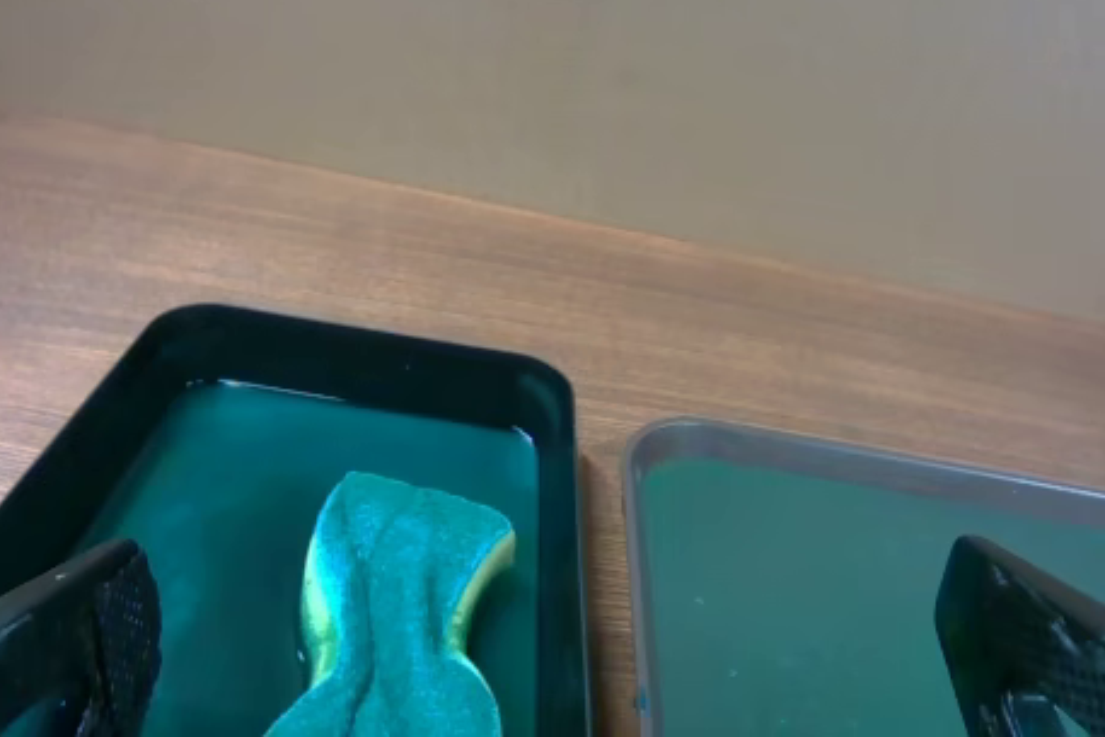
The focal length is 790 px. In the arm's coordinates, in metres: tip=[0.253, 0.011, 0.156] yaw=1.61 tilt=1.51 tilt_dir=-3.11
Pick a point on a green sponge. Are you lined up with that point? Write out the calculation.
Green sponge: pixel (412, 547)
Going straight down, the gripper lands: below the picture
Error right in the picture ~ -0.019 m
Error up in the picture ~ 0.123 m
Picture right, in the arm's axes = (cos(yaw), sin(yaw)) = (cos(1.61), sin(1.61)) = (-0.039, 0.999)
Picture up, in the arm's axes = (-sin(yaw), cos(yaw)) = (-0.999, -0.039)
Move = error right * picture right + error up * picture up = -0.019 * (-0.039, 0.999) + 0.123 * (-0.999, -0.039) = (-0.122, -0.024) m
Goal = tip + move = (0.253, 0.011) + (-0.122, -0.024) = (0.131, -0.013) m
Length of the move = sqrt((-0.122)**2 + (-0.024)**2) = 0.124 m
Lined up (within 0.02 m)? 0.124 >= 0.02, so no
